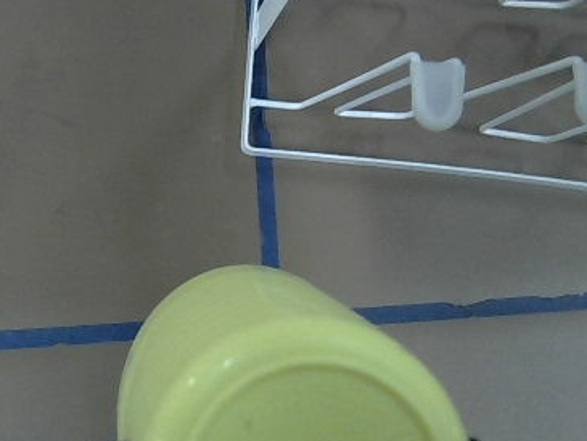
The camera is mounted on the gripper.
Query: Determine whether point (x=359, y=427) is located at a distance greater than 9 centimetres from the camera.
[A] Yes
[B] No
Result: [A]
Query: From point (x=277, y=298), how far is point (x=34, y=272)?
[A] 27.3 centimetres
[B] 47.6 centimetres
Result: [A]
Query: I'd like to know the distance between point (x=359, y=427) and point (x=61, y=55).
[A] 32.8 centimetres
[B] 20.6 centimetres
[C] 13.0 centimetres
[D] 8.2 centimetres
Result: [A]
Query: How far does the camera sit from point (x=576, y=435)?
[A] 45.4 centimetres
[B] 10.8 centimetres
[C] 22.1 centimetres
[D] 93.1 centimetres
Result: [A]
